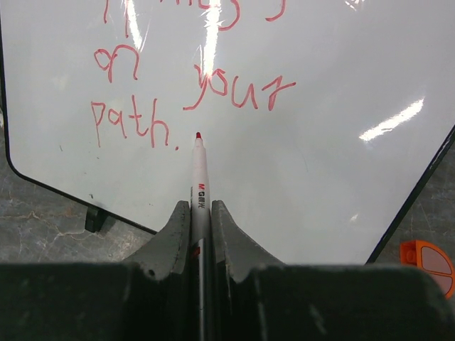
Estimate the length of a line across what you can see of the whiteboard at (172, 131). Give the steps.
Physical size ≈ 42.8 cm
Opposite edges: (6, 131), (448, 131)
Apparent size = 448 − 6 = 442 px
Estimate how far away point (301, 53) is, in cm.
22.8
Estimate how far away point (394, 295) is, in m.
0.032
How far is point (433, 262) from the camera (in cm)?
31.7
